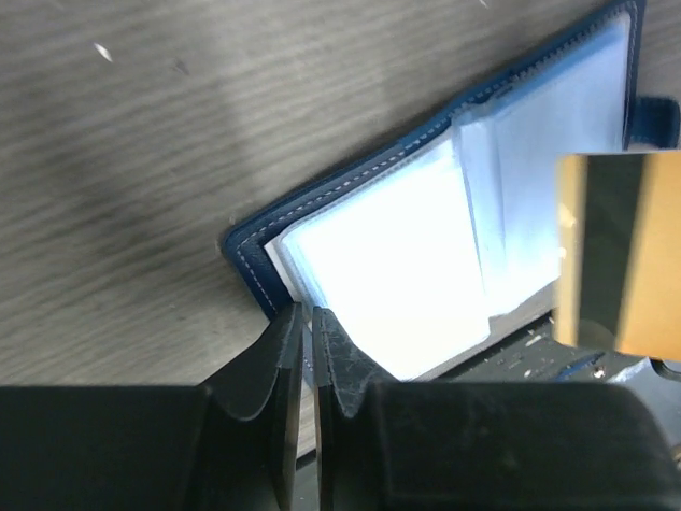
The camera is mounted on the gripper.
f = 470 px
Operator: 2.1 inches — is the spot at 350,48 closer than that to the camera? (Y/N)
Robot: N
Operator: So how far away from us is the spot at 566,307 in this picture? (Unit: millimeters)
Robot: That's 138 millimeters.
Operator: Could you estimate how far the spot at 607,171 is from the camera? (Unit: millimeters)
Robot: Maybe 116 millimeters.
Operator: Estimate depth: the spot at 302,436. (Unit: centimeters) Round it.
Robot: It's 19 centimeters away.
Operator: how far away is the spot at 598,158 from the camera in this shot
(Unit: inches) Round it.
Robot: Around 5 inches.
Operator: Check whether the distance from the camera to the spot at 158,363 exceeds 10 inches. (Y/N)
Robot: N
